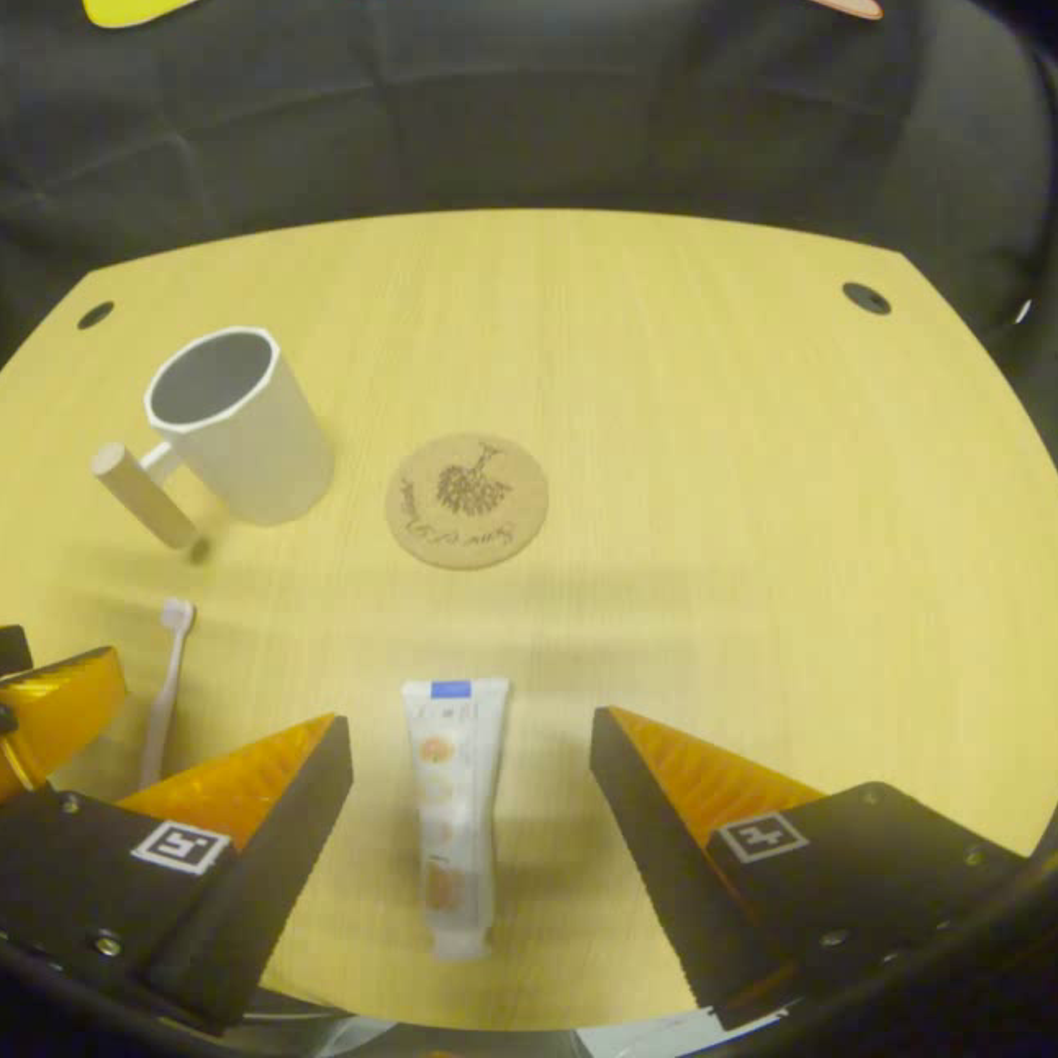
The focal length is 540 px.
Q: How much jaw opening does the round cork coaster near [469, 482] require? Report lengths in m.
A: 0.093 meters
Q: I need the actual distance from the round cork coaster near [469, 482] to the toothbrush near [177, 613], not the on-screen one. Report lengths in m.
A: 0.200 meters
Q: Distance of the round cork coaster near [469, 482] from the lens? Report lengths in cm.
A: 31.7 centimeters
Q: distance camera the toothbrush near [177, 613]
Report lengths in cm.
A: 29.5 centimeters
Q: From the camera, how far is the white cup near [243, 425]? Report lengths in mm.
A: 235 millimeters
